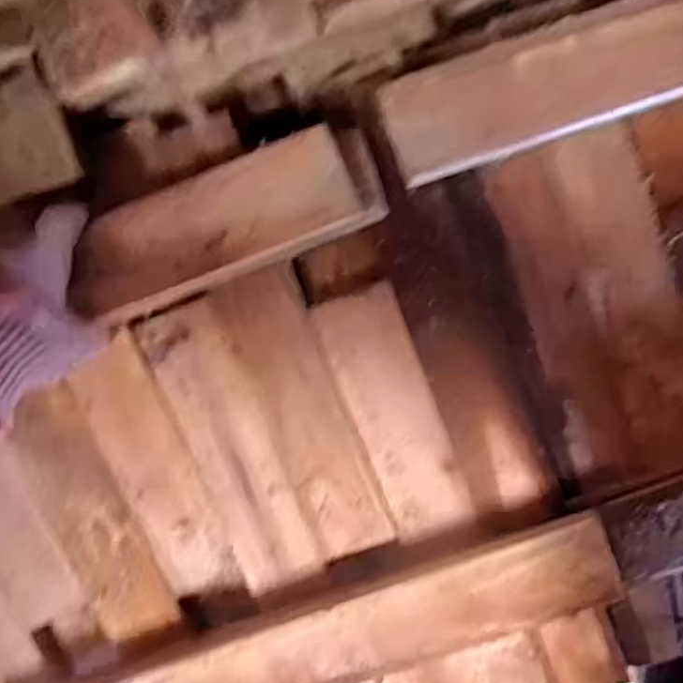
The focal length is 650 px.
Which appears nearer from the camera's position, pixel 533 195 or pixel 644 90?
pixel 644 90

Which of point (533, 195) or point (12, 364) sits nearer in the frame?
point (12, 364)

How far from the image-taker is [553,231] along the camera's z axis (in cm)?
45.2

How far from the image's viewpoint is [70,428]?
0.517 metres

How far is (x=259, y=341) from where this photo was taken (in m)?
0.492

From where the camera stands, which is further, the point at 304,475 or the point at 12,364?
the point at 304,475

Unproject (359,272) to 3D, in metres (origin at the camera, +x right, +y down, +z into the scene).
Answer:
(0.016, -0.049, 0.479)

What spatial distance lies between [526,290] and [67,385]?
0.351 metres

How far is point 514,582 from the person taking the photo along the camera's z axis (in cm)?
42.9

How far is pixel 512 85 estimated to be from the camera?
0.412 metres

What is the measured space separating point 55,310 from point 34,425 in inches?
4.97

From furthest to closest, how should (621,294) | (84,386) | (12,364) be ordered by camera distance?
(84,386) → (621,294) → (12,364)

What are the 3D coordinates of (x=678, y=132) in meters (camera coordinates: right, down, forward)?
(0.238, -0.145, 0.439)

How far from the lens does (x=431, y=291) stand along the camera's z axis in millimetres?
469

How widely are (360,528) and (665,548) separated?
0.222 meters

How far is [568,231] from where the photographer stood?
0.451 metres

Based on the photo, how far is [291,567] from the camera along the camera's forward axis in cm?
50.0

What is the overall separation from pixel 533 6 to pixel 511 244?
0.161 meters

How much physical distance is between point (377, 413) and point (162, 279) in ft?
0.581

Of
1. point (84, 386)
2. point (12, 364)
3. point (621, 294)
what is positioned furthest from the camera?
point (84, 386)

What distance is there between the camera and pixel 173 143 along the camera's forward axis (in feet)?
1.613

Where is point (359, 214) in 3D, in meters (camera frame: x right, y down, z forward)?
(0.015, -0.084, 0.442)

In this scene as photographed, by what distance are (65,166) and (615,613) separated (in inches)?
20.41
